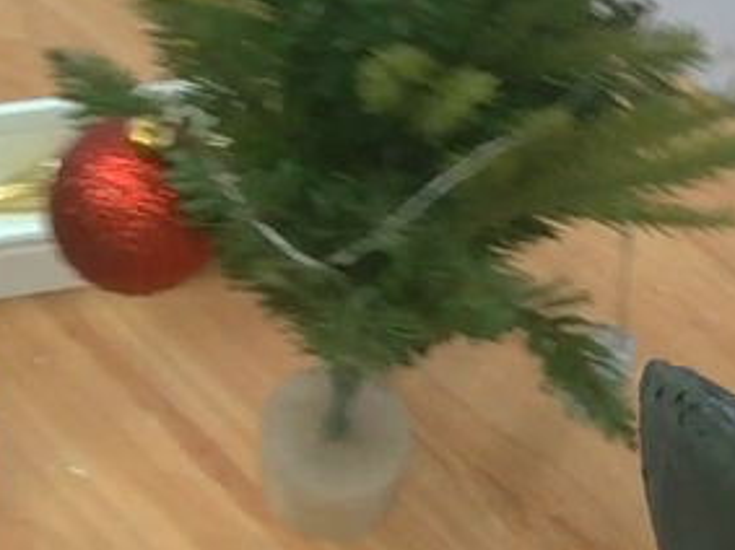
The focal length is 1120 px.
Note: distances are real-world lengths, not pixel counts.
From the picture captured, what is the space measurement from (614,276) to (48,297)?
0.334 m

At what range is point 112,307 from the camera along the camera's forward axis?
24.83 inches

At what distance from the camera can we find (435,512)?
0.577 m

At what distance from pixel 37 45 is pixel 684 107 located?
542mm

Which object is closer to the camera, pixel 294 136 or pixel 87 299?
pixel 294 136

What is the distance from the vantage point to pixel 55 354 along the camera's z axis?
60.9 cm

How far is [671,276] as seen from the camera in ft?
2.239

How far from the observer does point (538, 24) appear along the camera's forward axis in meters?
0.302

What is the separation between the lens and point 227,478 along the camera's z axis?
0.577 metres

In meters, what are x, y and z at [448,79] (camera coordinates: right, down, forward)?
(0.021, -0.051, 0.287)

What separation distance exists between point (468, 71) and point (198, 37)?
79mm

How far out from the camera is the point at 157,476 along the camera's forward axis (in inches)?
22.55

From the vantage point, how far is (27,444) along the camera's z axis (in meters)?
0.576

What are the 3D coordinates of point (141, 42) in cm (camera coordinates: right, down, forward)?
(-15.4, -15.9, 75.6)

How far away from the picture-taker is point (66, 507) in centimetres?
55.9

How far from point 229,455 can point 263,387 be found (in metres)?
0.044

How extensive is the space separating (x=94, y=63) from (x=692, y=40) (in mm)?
202

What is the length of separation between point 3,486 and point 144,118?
0.300 m

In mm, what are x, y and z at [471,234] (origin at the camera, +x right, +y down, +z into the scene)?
(31, -12, 334)
